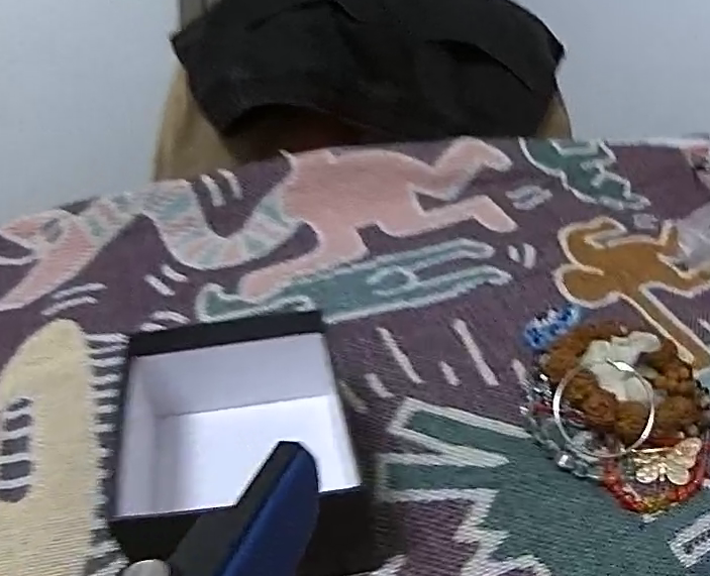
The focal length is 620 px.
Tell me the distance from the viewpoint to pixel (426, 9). 73.0 centimeters
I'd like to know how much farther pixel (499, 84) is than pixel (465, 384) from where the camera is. 35.6 centimeters
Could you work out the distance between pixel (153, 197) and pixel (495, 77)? 43.3 centimeters
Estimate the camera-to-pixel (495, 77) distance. 70.9 centimeters
